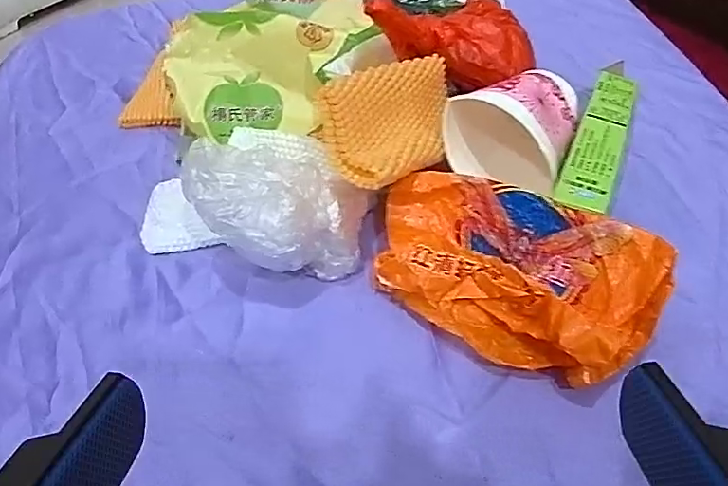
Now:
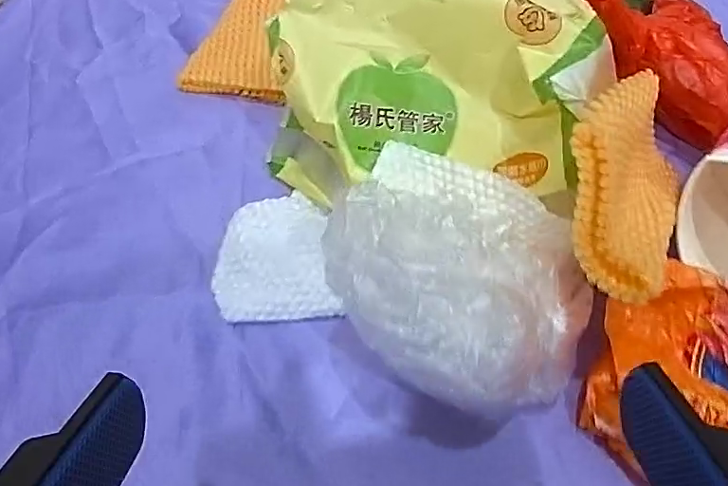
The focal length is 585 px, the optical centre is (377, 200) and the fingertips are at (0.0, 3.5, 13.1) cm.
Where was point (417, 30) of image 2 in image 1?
[249, 56]
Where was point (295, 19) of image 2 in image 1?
[174, 63]
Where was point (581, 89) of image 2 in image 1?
[346, 72]
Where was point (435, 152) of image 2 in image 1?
[268, 129]
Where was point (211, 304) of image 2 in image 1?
[140, 245]
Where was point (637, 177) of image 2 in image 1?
[391, 121]
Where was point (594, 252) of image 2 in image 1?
[342, 160]
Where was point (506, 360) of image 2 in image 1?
[294, 231]
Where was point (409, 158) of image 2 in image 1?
[248, 134]
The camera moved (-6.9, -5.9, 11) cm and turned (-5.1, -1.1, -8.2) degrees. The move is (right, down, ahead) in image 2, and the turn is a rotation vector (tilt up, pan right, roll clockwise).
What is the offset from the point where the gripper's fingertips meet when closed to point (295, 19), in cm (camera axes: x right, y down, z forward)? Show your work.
In image 1: (174, 63)
Lens distortion: too large to triangulate
Depth: about 20.9 cm
Right of the camera: about -3.1 cm
Down from the camera: about -6.7 cm
Offset = (right, down, depth) - fingertips = (-3.1, -6.7, 20.9) - (0.0, 3.5, 13.1) = (-3.1, -10.2, 7.8) cm
If I closed now, would that point be between the fingertips? no
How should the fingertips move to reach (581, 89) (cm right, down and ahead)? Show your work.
In image 1: (346, 72)
Lens distortion: small
Corrected for the turn = (346, 72) rotated by (5.1, 1.1, 8.2) degrees = (379, 14)
Shift in x = 379 - 581 = -202 px
Pixels from centre = 379 - 377 = 2 px
Depth = (focal length * move right - pixels from centre * move ahead) / shift = (585 * (-6.9) - 2 * 11) / (-202) = (-4036.5 - 22) / (-202) = -4058.5 / (-202) = 20.1 cm
Right of the camera: about 7.4 cm
Down from the camera: about -4.0 cm
Offset = (right, down, depth) - fingertips = (7.4, -4.0, 20.1) - (0.0, 3.5, 13.1) = (7.4, -7.5, 7.0) cm
If I closed now, would that point be between the fingertips? no
